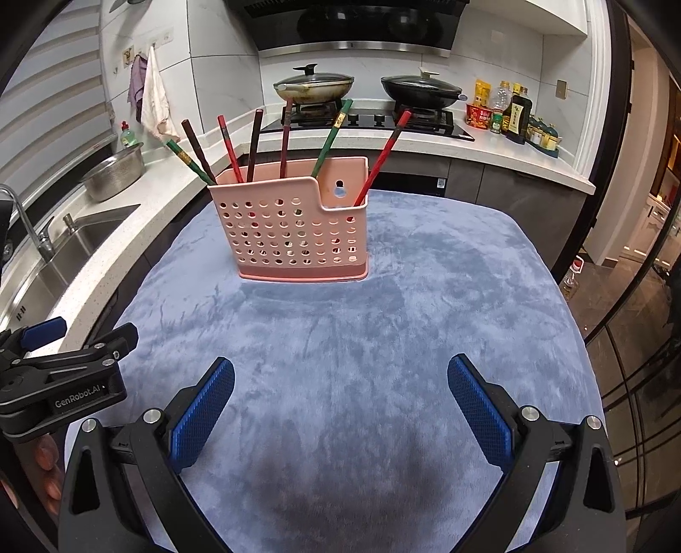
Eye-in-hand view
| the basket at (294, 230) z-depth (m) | 0.29 |
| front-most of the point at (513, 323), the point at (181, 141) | point at (513, 323) |
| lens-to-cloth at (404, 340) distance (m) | 0.27 |
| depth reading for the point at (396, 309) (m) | 0.30 |
